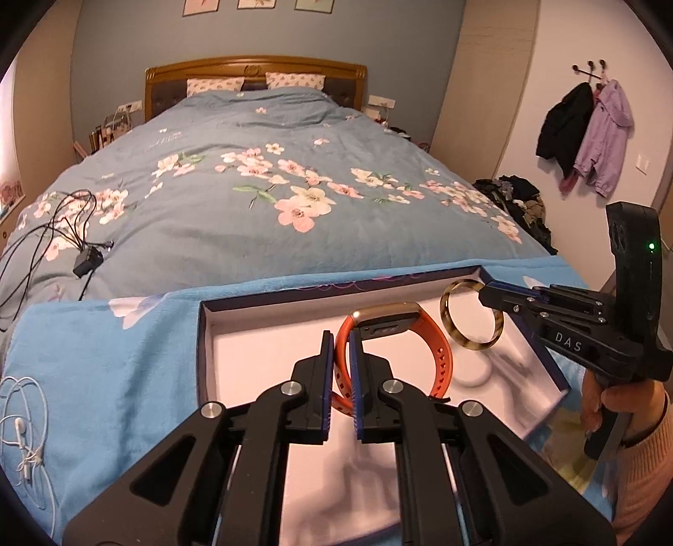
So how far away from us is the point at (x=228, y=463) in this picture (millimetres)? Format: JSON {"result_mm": 53}
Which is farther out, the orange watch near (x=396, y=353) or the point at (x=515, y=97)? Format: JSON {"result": "point at (x=515, y=97)"}
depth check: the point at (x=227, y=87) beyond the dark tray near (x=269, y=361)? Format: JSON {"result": true}
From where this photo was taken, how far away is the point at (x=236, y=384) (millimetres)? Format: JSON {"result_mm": 172}
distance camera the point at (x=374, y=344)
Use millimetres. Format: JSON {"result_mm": 221}
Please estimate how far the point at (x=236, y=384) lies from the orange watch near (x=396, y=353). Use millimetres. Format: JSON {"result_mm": 136}
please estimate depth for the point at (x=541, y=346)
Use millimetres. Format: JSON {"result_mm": 199}
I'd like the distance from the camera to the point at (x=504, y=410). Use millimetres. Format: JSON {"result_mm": 180}
